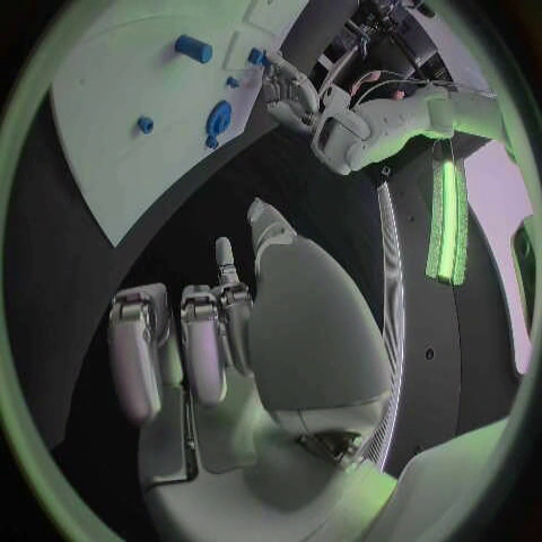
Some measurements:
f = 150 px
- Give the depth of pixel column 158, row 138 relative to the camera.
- About 14.1 cm
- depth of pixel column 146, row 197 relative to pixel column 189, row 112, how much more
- About 2.9 cm
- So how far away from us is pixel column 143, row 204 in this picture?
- About 19.1 cm
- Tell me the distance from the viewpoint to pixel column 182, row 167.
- About 23.6 cm
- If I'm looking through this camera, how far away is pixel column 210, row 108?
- About 19.2 cm
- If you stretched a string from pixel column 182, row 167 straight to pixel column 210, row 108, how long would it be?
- About 10.1 cm
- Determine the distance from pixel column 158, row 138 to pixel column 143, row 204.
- About 9.4 cm
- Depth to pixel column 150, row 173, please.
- About 16.8 cm
